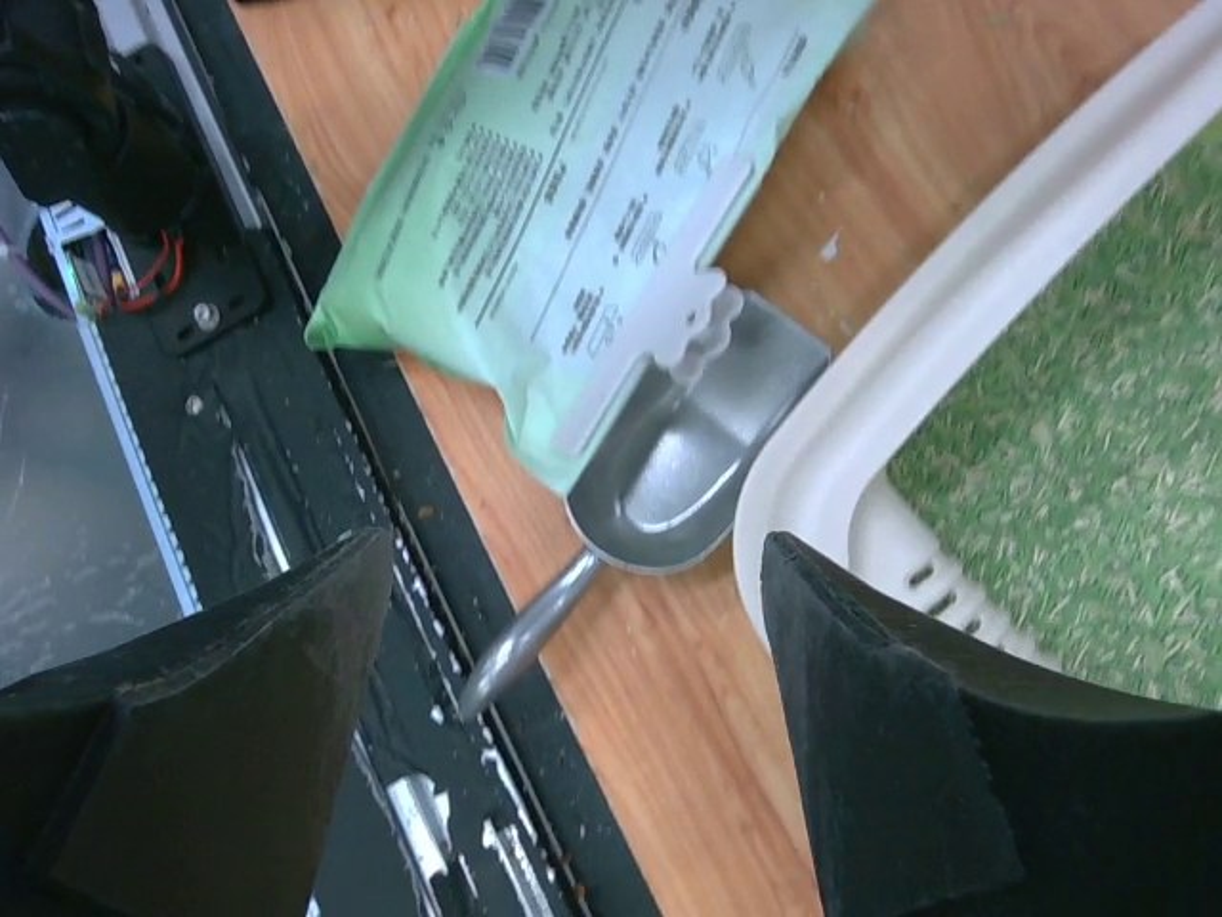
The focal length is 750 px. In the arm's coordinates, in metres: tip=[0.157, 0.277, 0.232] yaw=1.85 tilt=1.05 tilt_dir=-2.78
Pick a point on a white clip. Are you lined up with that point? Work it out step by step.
White clip: pixel (673, 314)
Spot straight below the gripper: (654, 572)
Offset right in the image: about 0.012 m
Offset up in the image: about 0.105 m
Image right, in the arm's axes = (cos(yaw), sin(yaw)) = (cos(1.85), sin(1.85)) = (-0.276, 0.961)
Image up, in the arm's axes = (-sin(yaw), cos(yaw)) = (-0.961, -0.276)
Move = offset right * image right + offset up * image up = 0.012 * (-0.276, 0.961) + 0.105 * (-0.961, -0.276) = (-0.104, -0.017) m
Goal = tip + move = (0.157, 0.277) + (-0.104, -0.017) = (0.053, 0.260) m
Length of the move = sqrt((-0.104)^2 + (-0.017)^2) = 0.105 m
Lined up (within 0.02 m)? 0.105 >= 0.02, so no
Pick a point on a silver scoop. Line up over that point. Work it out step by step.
Silver scoop: pixel (652, 505)
Spot straight below the gripper: (654, 572)
Offset right in the image: about -0.004 m
Offset up in the image: about 0.033 m
Image right, in the arm's axes = (cos(yaw), sin(yaw)) = (cos(1.85), sin(1.85)) = (-0.276, 0.961)
Image up, in the arm's axes = (-sin(yaw), cos(yaw)) = (-0.961, -0.276)
Move = offset right * image right + offset up * image up = -0.004 * (-0.276, 0.961) + 0.033 * (-0.961, -0.276) = (-0.031, -0.013) m
Goal = tip + move = (0.157, 0.277) + (-0.031, -0.013) = (0.126, 0.264) m
Length of the move = sqrt((-0.031)^2 + (-0.013)^2) = 0.034 m
Lined up to begin with (within 0.02 m)? 0.034 >= 0.02, so no
